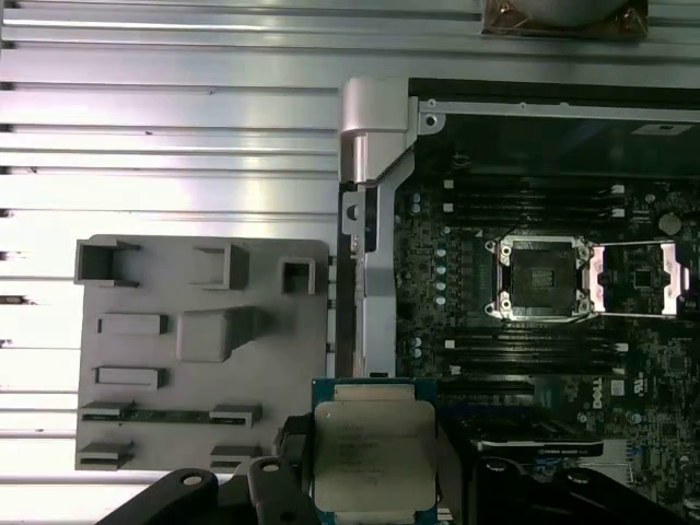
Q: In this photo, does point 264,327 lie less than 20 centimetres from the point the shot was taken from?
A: nope
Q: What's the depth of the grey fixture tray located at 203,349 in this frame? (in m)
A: I'd estimate 0.248 metres.
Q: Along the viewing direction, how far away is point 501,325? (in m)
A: About 0.377 metres from the camera.
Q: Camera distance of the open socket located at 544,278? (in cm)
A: Around 37.8 centimetres.
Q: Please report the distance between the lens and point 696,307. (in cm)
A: 38.0 centimetres.
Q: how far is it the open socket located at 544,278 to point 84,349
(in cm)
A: About 41.1 centimetres.
